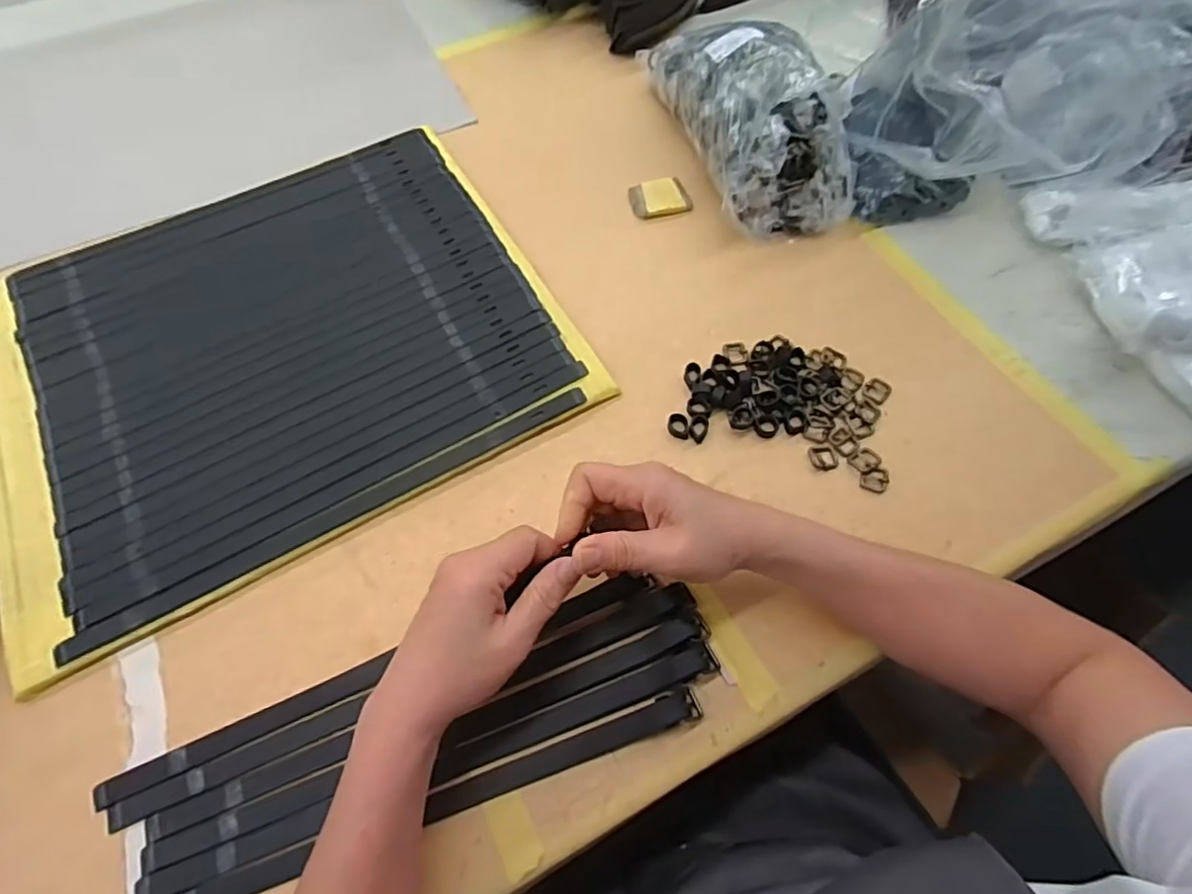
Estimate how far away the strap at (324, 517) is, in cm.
45.6
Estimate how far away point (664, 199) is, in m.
0.61
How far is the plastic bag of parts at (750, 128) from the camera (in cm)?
60.2
